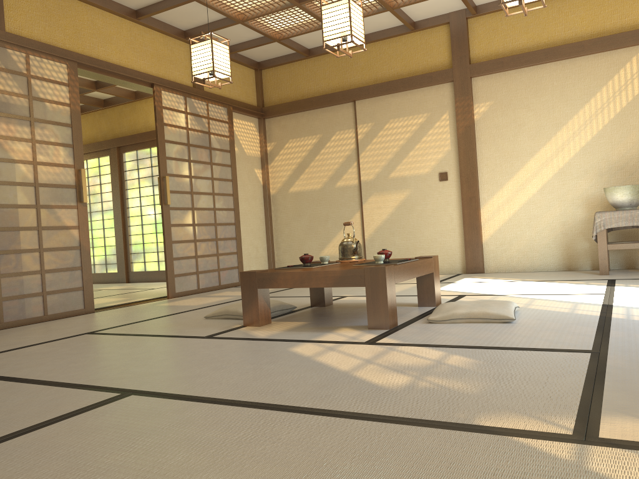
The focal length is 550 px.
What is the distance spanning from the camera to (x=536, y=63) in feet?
19.3

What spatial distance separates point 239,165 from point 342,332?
453cm

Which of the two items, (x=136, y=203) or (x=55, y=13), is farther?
(x=136, y=203)

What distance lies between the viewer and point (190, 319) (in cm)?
407

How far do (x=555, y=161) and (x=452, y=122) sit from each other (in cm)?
122

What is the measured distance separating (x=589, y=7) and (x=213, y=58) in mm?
4013

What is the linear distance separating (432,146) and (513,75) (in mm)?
1160

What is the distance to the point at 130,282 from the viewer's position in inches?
356

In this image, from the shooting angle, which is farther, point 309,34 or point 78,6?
point 309,34

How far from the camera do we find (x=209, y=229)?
6450 millimetres

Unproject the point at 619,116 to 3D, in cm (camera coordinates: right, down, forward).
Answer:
(304, -125, 560)

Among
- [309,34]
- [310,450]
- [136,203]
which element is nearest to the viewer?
[310,450]

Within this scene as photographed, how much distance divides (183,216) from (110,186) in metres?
3.76

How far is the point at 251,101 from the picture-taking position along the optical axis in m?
7.53

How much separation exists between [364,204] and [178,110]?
251 centimetres

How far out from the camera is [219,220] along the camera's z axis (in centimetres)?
663

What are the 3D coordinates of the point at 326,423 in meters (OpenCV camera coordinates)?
(0.02, 0.53, 1.60)

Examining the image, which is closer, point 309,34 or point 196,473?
point 196,473

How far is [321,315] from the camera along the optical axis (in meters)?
3.77

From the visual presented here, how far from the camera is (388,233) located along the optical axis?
6.86 meters

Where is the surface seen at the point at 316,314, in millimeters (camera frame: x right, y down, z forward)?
(-24, 523, 3881)

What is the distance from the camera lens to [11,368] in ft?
8.85

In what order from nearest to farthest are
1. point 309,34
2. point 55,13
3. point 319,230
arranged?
1. point 55,13
2. point 309,34
3. point 319,230
